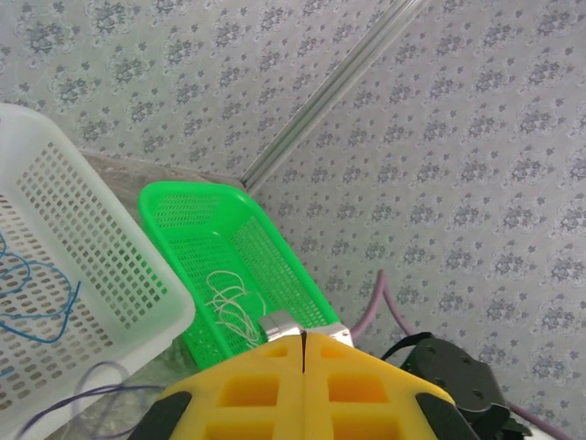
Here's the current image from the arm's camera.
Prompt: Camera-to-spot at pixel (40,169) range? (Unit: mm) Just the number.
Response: 458

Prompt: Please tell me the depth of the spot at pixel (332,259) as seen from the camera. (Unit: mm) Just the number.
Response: 859

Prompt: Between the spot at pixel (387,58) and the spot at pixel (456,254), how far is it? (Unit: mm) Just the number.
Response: 450

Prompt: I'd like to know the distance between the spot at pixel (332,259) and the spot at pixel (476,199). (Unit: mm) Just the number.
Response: 339

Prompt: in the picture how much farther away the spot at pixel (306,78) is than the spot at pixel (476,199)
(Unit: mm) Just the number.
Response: 113

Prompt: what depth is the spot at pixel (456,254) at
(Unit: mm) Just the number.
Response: 707

